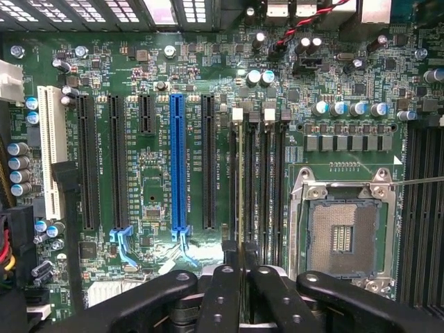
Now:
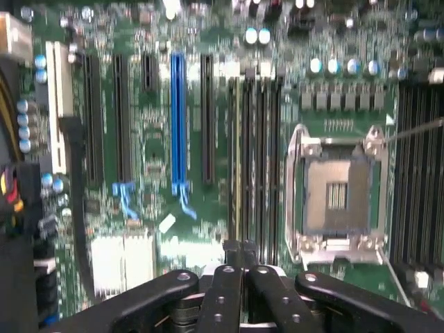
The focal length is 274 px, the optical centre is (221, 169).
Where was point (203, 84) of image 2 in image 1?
[204, 125]
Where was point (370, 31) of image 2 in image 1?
[378, 70]
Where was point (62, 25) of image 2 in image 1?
[55, 65]
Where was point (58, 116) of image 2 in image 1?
[51, 162]
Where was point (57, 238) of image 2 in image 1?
[52, 283]
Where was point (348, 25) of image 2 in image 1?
[356, 64]
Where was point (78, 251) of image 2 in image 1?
[73, 296]
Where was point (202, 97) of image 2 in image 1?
[203, 138]
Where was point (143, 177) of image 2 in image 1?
[142, 220]
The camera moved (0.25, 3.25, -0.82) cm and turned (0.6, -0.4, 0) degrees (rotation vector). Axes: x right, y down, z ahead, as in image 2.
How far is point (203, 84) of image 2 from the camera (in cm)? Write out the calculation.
In image 1: (204, 125)
Lens distortion: small
Corrected for the turn = (204, 125) rotated by (-0.6, 0.4, 0) degrees = (206, 128)
Parallax in y = 128 − 84 = 44 px
Pixels from centre = 128 − 169 = -41 px
Depth = (focal length × move down − pixels from centre × move ahead) / parallax = (274 × 3.25 − (-41) × (-0.82)) / 44 = (890.5 − 33.62) / 44 = 856.88 / 44 = 19.5 cm
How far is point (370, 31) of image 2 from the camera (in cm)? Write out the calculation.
In image 1: (378, 70)
Lens distortion: small
Corrected for the turn = (378, 70) rotated by (-0.6, 0.4, 0) degrees = (380, 73)
Parallax in y = 73 − 31 = 42 px
Pixels from centre = 73 − 169 = -96 px
Depth = (focal length × move down − pixels from centre × move ahead) / parallax = (274 × 3.25 − (-96) × (-0.82)) / 42 = (890.5 − 78.72) / 42 = 811.78 / 42 = 19.3 cm
